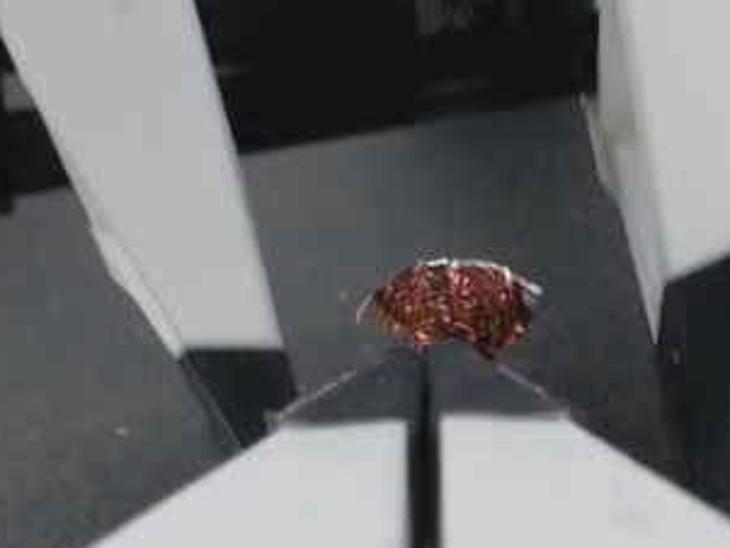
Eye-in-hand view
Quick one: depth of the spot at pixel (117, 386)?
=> That's 46 cm.
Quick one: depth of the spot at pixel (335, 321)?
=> That's 46 cm.
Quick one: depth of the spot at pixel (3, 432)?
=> That's 46 cm.
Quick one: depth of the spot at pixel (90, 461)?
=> That's 45 cm.
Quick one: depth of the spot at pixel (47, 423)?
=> That's 46 cm.
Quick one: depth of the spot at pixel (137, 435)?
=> That's 45 cm.
